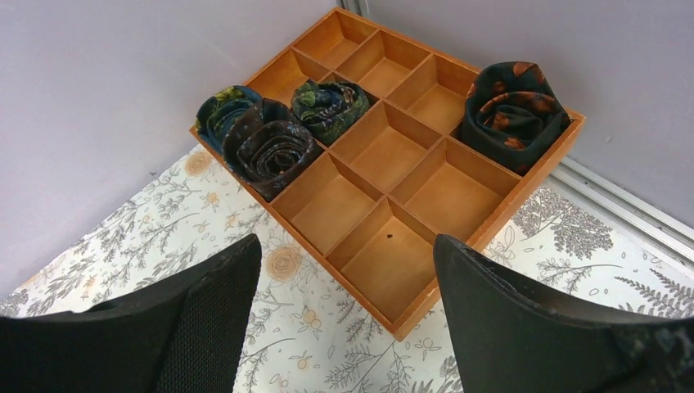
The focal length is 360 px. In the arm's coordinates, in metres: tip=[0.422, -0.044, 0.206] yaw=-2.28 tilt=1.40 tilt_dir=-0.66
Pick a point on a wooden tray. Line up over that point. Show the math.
Wooden tray: at (398, 186)
Spot straight below the gripper: (397, 316)
Gap right in the picture ≈ 0.008 m
Gap up in the picture ≈ 0.121 m
Picture right, in the arm's axes = (cos(yaw), sin(yaw)) = (cos(-2.28), sin(-2.28)) = (-0.651, -0.759)
Picture up, in the arm's axes = (-sin(yaw), cos(yaw)) = (0.759, -0.651)
Move = gap right × picture right + gap up × picture up = 0.008 × (-0.651, -0.759) + 0.121 × (0.759, -0.651) = (0.087, -0.085) m
Goal = tip + move = (0.422, -0.044) + (0.087, -0.085) = (0.509, -0.129) m
Distance to move = √(0.087² + (-0.085)²) = 0.122 m
Already lined up (within 0.02 m)? 0.122 ≥ 0.02, so no
